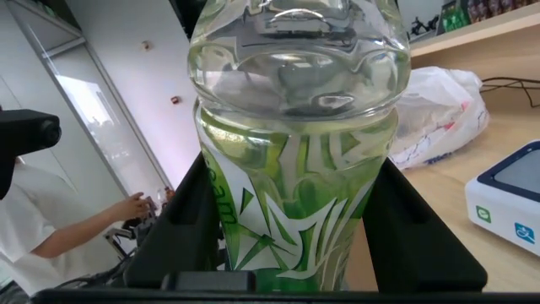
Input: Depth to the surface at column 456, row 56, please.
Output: 74.3 centimetres.
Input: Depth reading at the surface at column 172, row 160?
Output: 389.7 centimetres.
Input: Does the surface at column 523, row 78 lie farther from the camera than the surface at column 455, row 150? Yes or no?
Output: Yes.
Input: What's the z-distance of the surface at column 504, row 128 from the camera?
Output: 52.7 centimetres.
